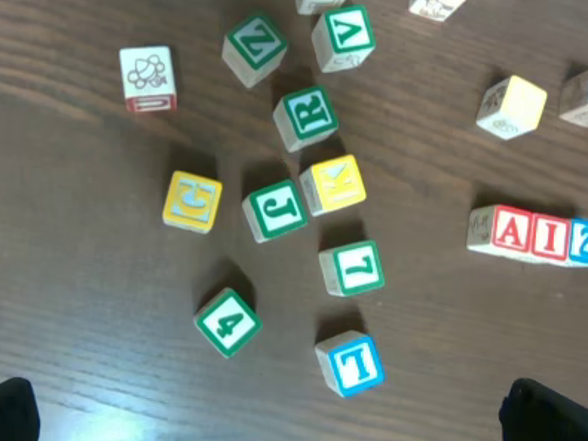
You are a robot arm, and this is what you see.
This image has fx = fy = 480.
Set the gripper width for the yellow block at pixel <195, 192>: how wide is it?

0.030 m or so.

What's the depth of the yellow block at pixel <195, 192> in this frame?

Estimated at 0.287 m.

